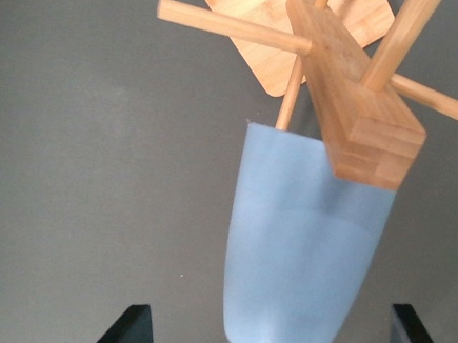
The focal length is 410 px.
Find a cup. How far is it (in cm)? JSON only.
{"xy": [303, 237], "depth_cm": 18.0}
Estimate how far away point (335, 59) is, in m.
0.193
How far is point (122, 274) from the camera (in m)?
0.618
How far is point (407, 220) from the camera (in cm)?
59.4
